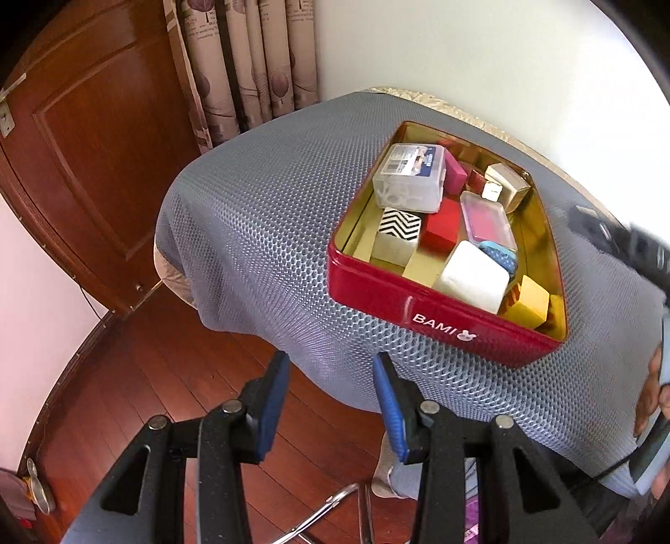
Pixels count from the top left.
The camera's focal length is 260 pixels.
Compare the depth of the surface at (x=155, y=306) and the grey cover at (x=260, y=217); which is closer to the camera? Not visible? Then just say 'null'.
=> The grey cover at (x=260, y=217)
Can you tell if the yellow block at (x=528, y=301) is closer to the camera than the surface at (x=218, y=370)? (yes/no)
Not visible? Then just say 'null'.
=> Yes
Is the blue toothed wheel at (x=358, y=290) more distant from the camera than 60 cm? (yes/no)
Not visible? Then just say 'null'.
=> null
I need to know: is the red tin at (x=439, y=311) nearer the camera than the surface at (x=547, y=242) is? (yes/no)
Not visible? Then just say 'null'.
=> Yes
